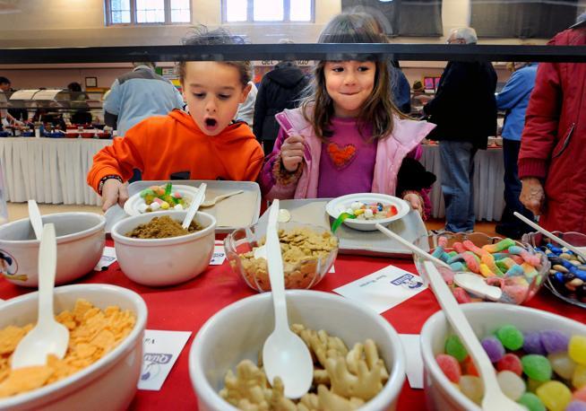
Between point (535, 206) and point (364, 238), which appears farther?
point (535, 206)

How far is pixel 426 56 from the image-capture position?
0.50 metres

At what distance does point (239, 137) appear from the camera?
1.44m

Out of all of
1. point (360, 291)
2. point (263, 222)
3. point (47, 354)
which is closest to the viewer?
point (47, 354)

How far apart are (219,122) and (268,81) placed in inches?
44.9

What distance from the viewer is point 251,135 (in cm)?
147

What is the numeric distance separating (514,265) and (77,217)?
751mm

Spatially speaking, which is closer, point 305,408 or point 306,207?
point 305,408

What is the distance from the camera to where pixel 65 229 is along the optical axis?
0.72m

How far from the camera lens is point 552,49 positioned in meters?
0.50

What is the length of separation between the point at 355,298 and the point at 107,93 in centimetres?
216

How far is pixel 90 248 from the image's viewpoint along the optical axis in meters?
0.64

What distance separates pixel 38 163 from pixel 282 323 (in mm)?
3906

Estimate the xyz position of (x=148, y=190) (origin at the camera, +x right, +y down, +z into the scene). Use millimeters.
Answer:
(-386, -39, 1049)

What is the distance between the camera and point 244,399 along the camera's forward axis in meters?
0.33

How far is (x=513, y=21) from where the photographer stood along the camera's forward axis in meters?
0.48

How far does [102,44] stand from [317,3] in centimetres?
27

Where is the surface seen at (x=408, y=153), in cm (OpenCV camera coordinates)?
(36, -17, 124)

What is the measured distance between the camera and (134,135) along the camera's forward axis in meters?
1.41

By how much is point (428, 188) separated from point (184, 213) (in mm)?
805

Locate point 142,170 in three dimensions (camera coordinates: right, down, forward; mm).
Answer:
(-559, -131, 1454)

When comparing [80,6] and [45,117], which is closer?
[80,6]

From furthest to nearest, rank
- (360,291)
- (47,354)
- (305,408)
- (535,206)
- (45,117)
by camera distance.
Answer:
(45,117)
(535,206)
(360,291)
(47,354)
(305,408)
